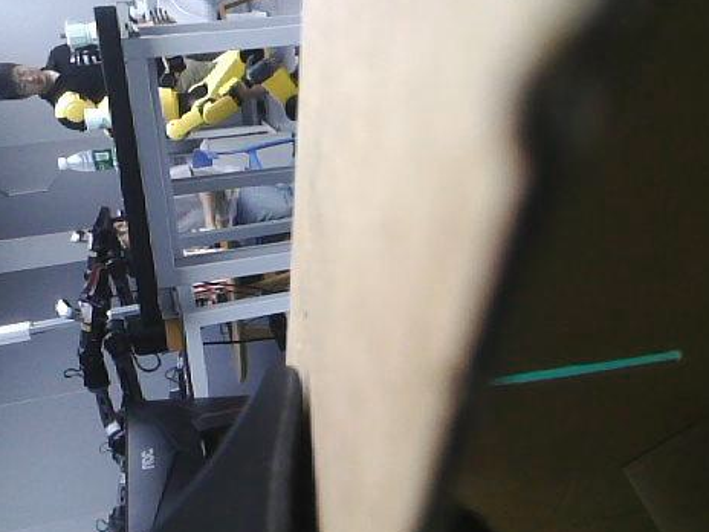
Please determine whether the point at 236,8 is closer to the camera than the point at 226,378.
=> nope
depth from camera for the point at 207,343
(in centimetres)
=> 217cm
Out of the point at 142,138 and the point at 78,216, which is closer in?
=> the point at 142,138
Estimate the true distance between the point at 207,343 and the point at 199,220. (in centimetres)
=> 190cm
